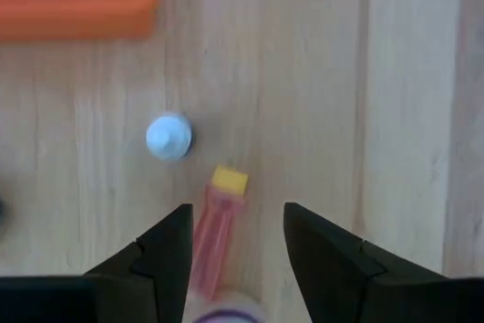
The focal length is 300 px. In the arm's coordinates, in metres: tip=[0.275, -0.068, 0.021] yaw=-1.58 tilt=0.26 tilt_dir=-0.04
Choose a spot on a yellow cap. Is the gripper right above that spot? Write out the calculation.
Yellow cap: pixel (230, 181)
Going straight down, the gripper lands at: (231, 198)
Offset right in the image: about 0.000 m
Offset up in the image: about 0.008 m
Image right, in the arm's axes = (cos(yaw), sin(yaw)) = (cos(-1.58), sin(-1.58)) = (-0.009, -1.000)
Image up, in the arm's axes = (-sin(yaw), cos(yaw)) = (1.000, -0.009)
Move = offset right * image right + offset up * image up = 0.000 * (-0.009, -1.000) + 0.008 * (1.000, -0.009) = (0.008, 0.000) m
New position = tip + move = (0.275, -0.068) + (0.008, 0.000) = (0.283, -0.068) m
Distance to move = sqrt(0.008^2 + 0.000^2) = 0.008 m
Lined up (within 0.02 m)? 0.008 < 0.02, so yes
